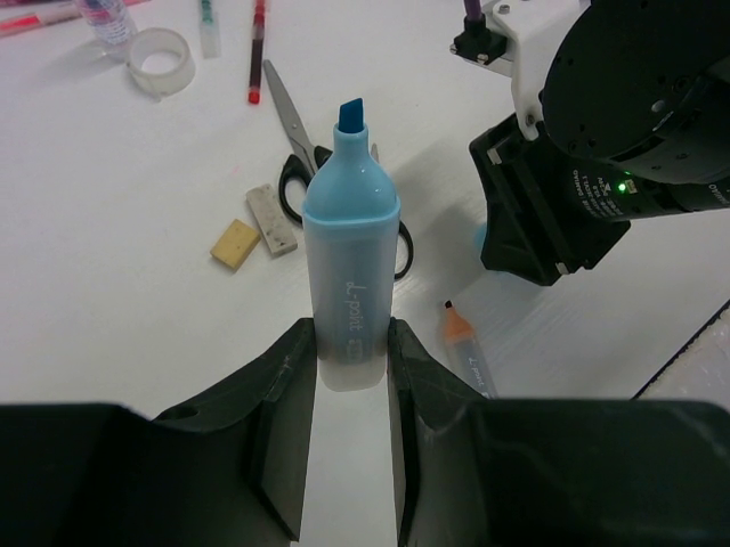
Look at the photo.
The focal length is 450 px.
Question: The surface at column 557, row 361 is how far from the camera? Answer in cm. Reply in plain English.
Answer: The camera sees the surface at column 557, row 361 at a depth of 33.4 cm.

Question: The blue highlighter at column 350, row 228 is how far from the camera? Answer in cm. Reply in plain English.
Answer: The camera sees the blue highlighter at column 350, row 228 at a depth of 10.2 cm.

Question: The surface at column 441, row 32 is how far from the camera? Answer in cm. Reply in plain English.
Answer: The camera sees the surface at column 441, row 32 at a depth of 40.3 cm.

